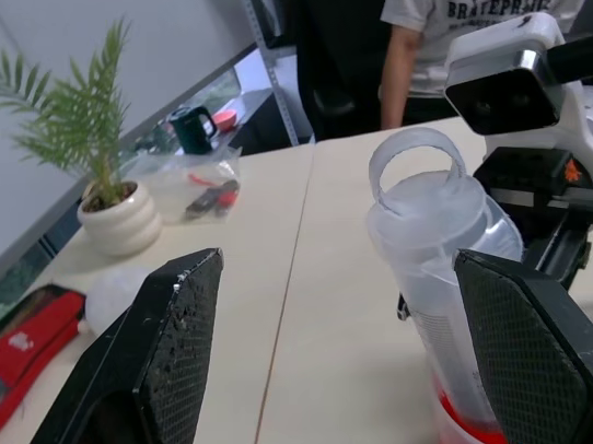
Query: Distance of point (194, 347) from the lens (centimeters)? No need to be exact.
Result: 8 cm
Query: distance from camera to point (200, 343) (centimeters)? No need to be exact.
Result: 8 cm
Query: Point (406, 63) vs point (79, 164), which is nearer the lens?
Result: point (79, 164)
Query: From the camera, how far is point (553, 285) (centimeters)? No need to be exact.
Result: 8 cm
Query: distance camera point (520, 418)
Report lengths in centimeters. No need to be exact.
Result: 7 cm
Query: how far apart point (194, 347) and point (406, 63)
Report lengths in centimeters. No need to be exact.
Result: 114 cm
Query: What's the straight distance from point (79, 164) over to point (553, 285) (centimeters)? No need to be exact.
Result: 56 cm
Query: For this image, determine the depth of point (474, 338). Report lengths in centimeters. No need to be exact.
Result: 10 cm
